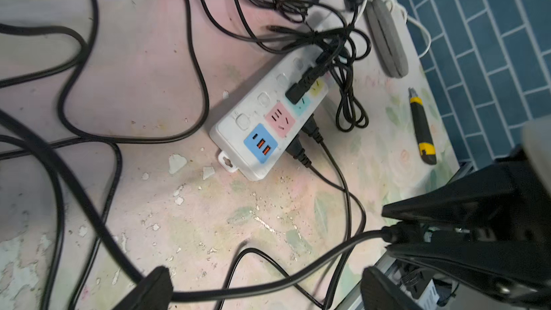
| forward reach from the jaw tips to the black plug located at (295, 149) (centimetres) | 19.6 |
| tool tip to the white power strip located at (253, 134) (centimetres) | 17.1 |
| left or right from the fingertips to the black plug located at (295, 149) | right |
